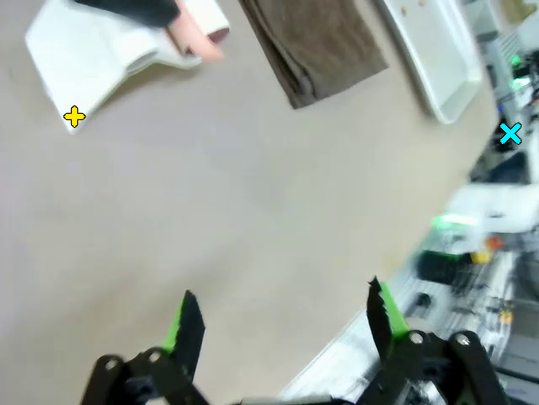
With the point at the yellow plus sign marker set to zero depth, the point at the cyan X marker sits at 52.1 in.
